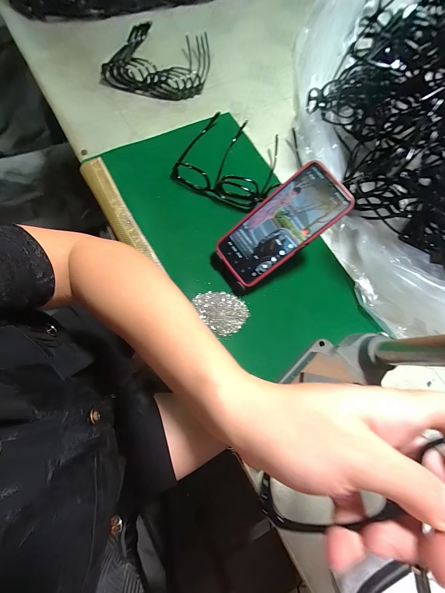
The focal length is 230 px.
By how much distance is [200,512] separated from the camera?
33.27 inches

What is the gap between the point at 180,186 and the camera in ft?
1.234

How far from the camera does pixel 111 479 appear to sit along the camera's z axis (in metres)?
0.217

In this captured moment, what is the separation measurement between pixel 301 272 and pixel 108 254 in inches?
10.65

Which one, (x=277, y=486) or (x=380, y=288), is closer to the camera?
(x=277, y=486)

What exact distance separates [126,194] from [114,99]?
7.19 inches

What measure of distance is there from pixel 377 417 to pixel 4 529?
0.737ft

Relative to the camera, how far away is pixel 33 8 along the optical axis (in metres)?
0.424

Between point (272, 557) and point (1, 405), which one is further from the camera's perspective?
point (272, 557)

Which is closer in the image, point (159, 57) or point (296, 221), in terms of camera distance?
point (296, 221)

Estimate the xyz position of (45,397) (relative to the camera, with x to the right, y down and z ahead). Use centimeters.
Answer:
(-14.8, 8.5, 19.5)

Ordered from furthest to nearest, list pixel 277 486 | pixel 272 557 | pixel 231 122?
pixel 272 557 > pixel 231 122 > pixel 277 486

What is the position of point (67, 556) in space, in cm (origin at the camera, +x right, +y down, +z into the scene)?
(-10.6, 17.8, 15.9)

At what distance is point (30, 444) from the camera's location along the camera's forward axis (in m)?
0.181

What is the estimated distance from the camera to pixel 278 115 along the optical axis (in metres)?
0.450

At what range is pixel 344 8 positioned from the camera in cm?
43.8

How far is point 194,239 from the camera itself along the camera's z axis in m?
0.360

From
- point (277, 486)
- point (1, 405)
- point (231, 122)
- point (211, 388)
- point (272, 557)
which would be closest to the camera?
point (211, 388)

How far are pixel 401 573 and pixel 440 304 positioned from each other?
12.10 inches

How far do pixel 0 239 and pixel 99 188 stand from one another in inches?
8.32

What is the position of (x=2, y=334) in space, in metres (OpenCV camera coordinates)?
(-0.184, 0.032, 0.195)

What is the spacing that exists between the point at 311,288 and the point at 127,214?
0.995ft

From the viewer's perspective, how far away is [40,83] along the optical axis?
15.48 inches
